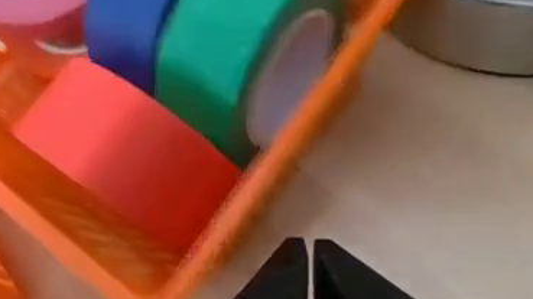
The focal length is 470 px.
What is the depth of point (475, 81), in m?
0.16
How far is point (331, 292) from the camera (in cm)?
8.6
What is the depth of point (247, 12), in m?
0.11
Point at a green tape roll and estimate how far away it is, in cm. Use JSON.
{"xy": [257, 20], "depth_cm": 10.5}
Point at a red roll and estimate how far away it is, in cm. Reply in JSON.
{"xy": [96, 126], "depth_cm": 10.6}
